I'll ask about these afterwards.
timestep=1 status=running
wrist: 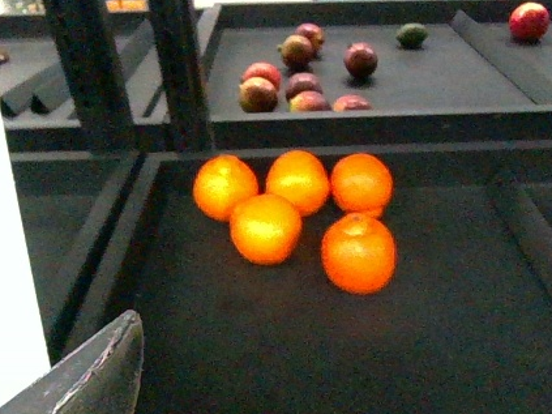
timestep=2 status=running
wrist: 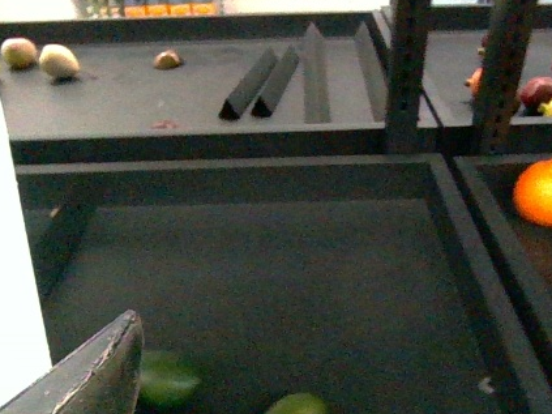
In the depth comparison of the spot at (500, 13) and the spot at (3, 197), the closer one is the spot at (3, 197).
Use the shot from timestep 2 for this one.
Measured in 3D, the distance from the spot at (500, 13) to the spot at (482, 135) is 18.0 cm.
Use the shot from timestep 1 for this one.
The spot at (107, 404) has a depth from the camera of 8.6 cm.
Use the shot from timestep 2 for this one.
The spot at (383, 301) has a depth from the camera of 66.9 cm.
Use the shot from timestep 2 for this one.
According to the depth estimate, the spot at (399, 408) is 53.1 cm from the camera.
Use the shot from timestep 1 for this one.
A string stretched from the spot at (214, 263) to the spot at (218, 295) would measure 6.3 cm.
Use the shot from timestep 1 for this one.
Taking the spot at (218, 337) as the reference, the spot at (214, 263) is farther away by 10.6 cm.
